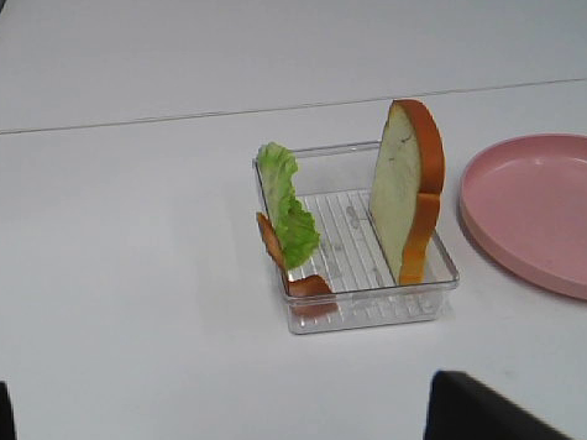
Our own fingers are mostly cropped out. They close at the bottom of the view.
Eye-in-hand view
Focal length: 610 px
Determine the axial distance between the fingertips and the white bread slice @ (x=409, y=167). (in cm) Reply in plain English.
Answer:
Along the gripper's pointing direction, the white bread slice @ (x=409, y=167) lies ahead of the fingertips by 35.4 cm.
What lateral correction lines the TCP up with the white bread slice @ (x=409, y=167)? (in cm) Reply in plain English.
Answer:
Lining my fingers up with the white bread slice @ (x=409, y=167) takes a sideways move of 15.1 cm right.
